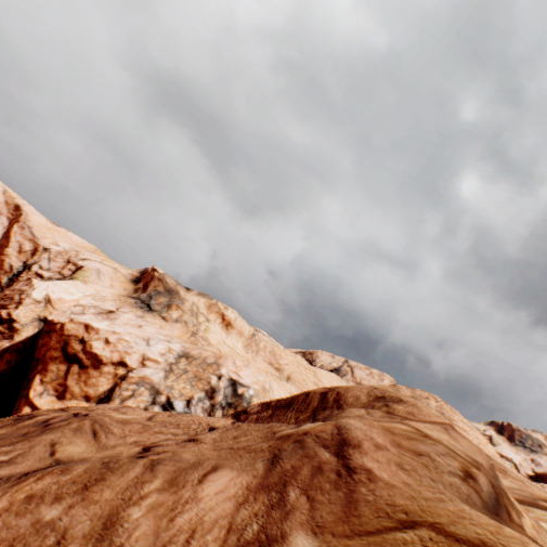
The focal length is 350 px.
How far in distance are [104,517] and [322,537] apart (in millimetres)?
3070

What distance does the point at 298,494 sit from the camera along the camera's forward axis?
579 centimetres

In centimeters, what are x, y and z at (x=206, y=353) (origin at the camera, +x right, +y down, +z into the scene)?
(-542, 653, 2769)

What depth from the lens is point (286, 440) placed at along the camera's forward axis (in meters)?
7.64

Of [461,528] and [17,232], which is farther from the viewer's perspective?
[17,232]

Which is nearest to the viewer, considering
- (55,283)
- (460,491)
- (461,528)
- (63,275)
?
(461,528)

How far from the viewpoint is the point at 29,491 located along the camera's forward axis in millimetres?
5026

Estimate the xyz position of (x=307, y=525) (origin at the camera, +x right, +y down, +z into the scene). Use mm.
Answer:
(500, 3806, 5155)

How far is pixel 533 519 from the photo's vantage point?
7.73 meters

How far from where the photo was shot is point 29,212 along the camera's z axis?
37694 millimetres

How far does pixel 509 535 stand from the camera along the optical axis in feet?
15.2

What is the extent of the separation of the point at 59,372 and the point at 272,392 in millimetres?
15514

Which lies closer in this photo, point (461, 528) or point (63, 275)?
point (461, 528)

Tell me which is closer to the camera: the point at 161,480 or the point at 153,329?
the point at 161,480

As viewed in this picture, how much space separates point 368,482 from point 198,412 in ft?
66.1

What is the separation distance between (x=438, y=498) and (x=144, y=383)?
2179 centimetres

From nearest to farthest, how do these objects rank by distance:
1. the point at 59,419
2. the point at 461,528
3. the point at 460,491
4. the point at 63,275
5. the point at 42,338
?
1. the point at 461,528
2. the point at 460,491
3. the point at 59,419
4. the point at 42,338
5. the point at 63,275

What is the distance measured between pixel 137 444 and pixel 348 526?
205 inches

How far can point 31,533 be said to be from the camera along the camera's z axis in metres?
4.45

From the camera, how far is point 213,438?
8255 mm

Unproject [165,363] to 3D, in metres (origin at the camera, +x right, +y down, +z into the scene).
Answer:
(-8.07, 6.77, 25.56)

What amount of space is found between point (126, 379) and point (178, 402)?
3876 millimetres

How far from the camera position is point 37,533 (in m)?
4.46
